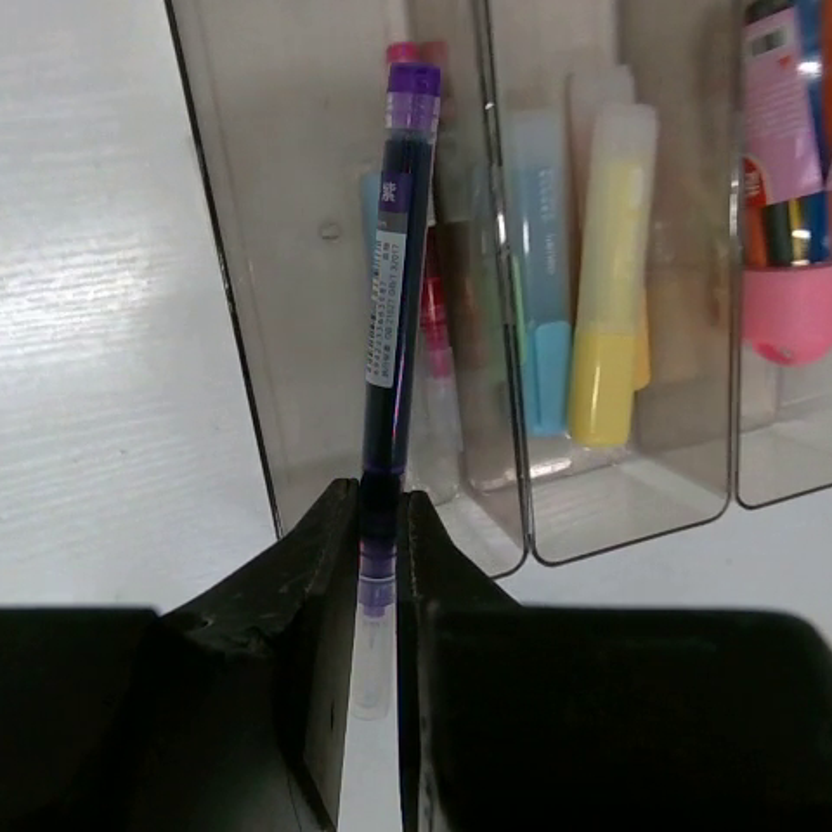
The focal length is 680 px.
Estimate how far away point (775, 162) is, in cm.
23.7
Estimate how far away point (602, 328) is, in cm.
23.8
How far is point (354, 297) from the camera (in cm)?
24.5
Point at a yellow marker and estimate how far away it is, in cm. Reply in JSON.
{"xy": [623, 165], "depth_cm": 22.8}
